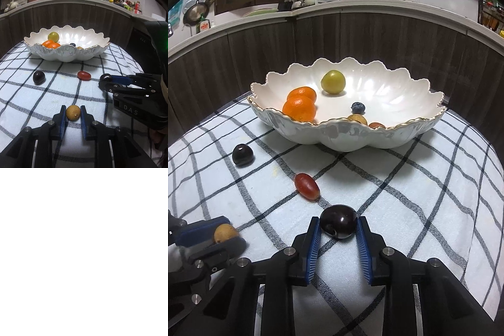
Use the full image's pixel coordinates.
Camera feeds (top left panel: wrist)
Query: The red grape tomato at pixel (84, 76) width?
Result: 19 mm
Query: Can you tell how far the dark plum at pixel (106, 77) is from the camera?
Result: 153 mm
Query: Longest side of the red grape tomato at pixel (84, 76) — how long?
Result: 30 mm
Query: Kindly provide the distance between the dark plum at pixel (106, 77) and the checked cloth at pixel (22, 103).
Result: 173 mm
